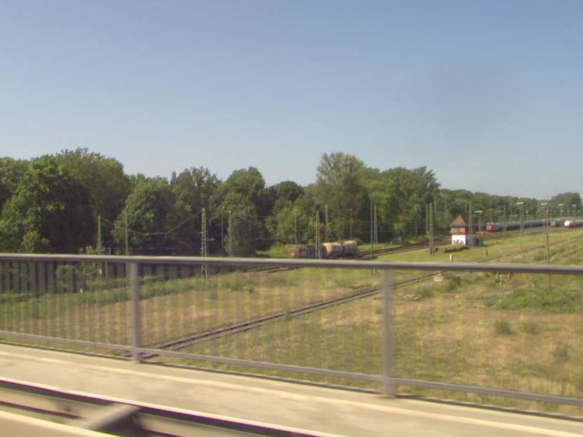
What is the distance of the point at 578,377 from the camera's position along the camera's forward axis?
121 feet

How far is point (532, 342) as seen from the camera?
5049 cm

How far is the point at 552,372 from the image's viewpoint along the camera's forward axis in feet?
135

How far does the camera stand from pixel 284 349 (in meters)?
46.6

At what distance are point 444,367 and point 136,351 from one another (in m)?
22.4

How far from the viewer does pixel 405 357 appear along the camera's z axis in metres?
44.3

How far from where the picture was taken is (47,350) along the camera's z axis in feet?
147

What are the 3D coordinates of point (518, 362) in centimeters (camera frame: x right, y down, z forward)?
(1450, 913, 4301)

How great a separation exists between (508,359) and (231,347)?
1899 cm

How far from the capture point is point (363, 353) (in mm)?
45226

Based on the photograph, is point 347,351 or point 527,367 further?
point 347,351

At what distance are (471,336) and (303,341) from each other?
13764mm

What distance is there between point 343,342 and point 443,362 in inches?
339

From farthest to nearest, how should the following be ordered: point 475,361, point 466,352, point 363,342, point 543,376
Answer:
point 363,342 → point 466,352 → point 475,361 → point 543,376

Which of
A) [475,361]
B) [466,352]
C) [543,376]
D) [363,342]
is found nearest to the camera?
[543,376]

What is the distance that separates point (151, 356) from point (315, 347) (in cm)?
1243

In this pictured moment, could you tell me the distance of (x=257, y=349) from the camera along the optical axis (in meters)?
45.5

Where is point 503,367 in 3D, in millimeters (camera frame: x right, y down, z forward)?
(13135, 9133, 41537)

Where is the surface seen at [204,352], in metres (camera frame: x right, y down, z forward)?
(-6.45, 9.45, 44.33)

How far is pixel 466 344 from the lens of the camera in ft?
163

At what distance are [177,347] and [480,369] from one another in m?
21.2

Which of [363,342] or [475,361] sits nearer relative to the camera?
[475,361]

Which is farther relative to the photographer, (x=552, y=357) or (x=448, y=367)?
(x=552, y=357)
